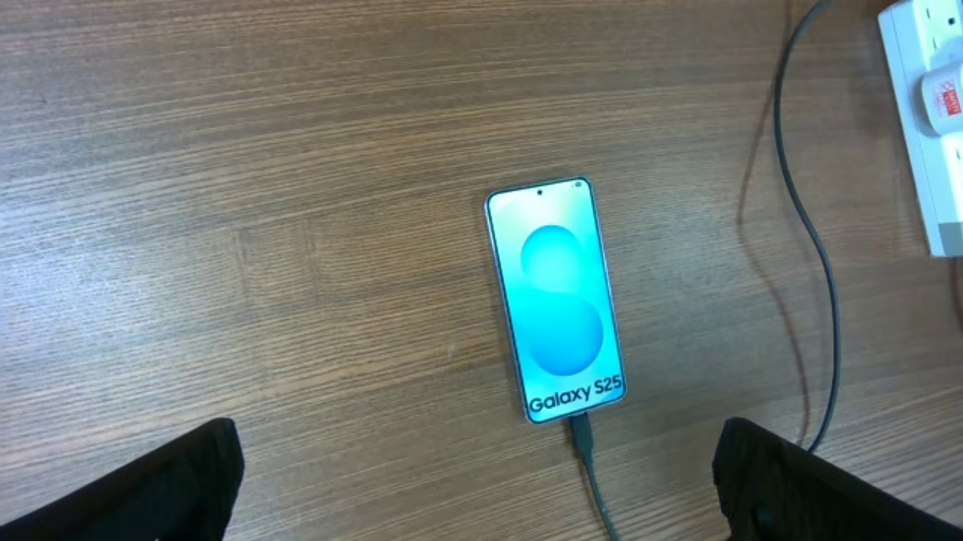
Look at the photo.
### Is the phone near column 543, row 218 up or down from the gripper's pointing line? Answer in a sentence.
Shift down.

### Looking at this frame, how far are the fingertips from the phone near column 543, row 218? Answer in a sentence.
It measures 21.9cm.

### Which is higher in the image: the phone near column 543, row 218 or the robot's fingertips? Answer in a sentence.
In the image, the phone near column 543, row 218 appears higher than the robot's fingertips.

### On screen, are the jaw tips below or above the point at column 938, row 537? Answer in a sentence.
The jaw tips appear above the point at column 938, row 537 in the image.

